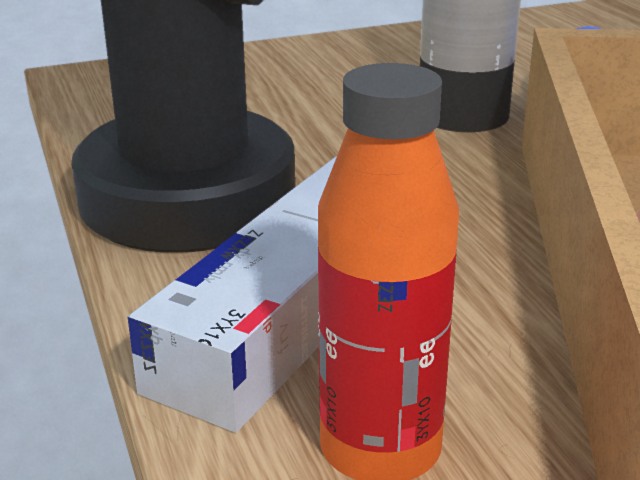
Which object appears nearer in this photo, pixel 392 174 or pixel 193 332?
pixel 392 174

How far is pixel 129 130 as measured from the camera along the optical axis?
0.487 metres

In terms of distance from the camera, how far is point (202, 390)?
36.9 centimetres

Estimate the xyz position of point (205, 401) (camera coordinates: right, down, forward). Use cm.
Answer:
(-4.4, 6.2, 37.1)

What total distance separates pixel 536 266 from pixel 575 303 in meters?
0.073

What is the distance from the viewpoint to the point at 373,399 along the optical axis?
0.329 m

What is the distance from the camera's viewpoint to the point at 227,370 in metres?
0.357

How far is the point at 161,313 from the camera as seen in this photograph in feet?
1.222

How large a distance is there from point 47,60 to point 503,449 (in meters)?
3.067

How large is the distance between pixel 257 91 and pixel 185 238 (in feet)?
0.738

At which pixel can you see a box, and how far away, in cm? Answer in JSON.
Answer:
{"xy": [236, 316], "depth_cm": 37.0}

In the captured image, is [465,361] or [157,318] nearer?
[157,318]

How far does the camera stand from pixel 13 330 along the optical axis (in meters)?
1.870

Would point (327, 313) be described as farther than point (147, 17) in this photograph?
No

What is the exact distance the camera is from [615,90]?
55.8 cm

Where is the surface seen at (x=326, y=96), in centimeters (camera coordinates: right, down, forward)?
(0.4, -9.9, 67.0)

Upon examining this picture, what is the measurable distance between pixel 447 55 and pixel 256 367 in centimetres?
29.4

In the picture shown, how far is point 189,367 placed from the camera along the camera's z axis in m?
0.367
